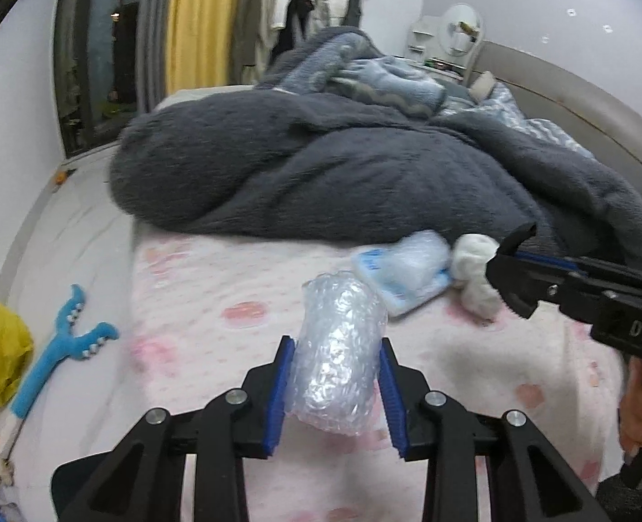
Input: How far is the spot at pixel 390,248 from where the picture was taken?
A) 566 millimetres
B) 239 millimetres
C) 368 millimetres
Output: B
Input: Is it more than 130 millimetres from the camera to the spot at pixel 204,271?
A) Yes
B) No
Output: A
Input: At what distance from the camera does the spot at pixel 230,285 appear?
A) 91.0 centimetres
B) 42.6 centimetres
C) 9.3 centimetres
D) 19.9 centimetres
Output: D
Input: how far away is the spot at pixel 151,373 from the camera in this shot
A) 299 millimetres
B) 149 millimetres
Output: B
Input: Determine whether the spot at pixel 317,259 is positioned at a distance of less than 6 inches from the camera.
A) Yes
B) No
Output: B
